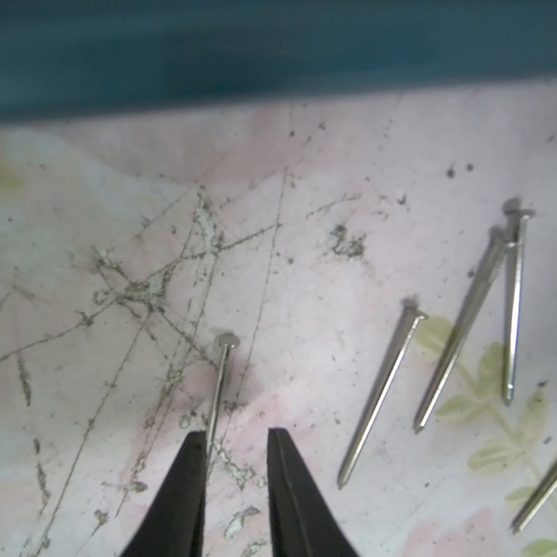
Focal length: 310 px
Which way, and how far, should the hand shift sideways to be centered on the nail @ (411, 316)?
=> Right 6.0 centimetres.
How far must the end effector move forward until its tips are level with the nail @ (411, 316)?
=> Roughly 2.8 centimetres.
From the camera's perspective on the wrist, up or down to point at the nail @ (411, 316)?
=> Up.
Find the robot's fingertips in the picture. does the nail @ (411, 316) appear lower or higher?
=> Higher.
